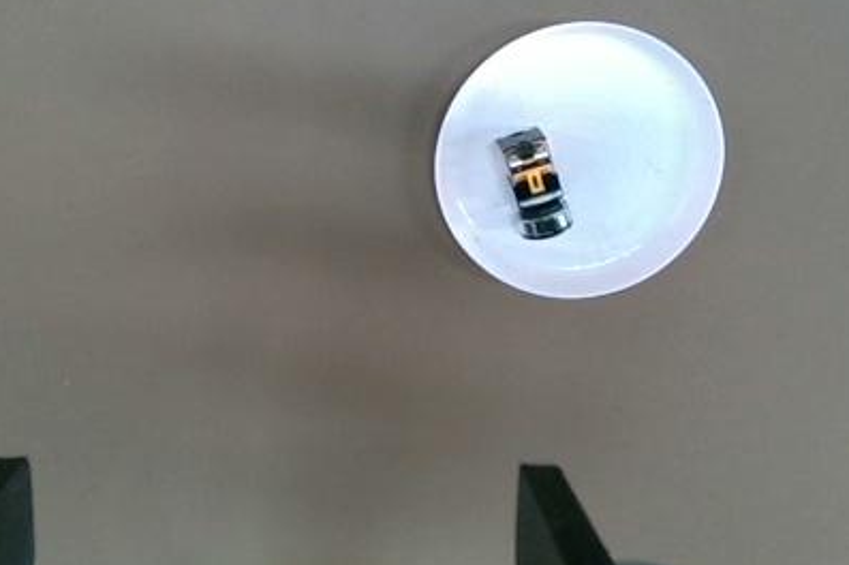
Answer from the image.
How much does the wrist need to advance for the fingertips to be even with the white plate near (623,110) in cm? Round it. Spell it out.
Thirty-eight centimetres
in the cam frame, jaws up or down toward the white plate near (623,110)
Up
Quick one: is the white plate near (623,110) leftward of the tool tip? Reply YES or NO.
NO
